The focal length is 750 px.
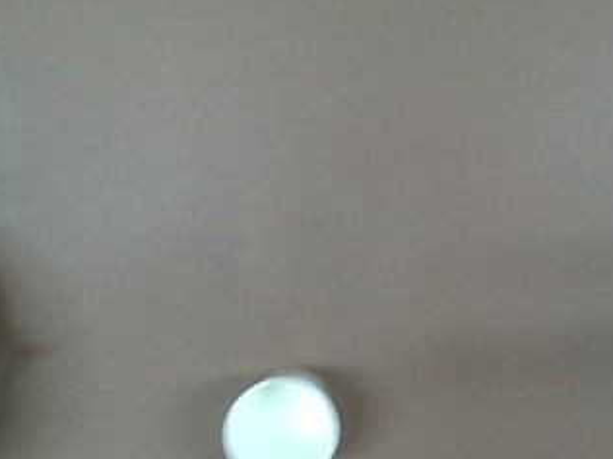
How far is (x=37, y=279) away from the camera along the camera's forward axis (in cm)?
61.7

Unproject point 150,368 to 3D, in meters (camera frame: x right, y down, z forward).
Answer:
(-0.125, 0.113, 0.614)

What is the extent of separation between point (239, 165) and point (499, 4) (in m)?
0.24

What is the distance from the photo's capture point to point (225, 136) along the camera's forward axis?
60.6 cm

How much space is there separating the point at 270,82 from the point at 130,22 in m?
0.12

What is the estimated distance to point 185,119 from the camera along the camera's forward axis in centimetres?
60.7

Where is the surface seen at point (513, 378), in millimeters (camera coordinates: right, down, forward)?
(169, 122, 600)

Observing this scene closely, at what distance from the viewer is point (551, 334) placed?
1.960ft

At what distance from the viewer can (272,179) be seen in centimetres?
60.5

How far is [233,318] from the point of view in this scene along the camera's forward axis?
61.0cm

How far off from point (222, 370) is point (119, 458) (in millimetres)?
110

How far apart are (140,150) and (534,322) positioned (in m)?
0.34

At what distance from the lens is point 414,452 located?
23.84 inches

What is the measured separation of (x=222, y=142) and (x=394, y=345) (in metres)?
0.21

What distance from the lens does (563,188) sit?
23.38 inches

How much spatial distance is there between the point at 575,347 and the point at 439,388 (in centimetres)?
11.6

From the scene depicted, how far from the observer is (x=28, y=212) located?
61.5cm

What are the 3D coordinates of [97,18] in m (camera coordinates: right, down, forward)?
(-0.162, -0.165, 0.608)
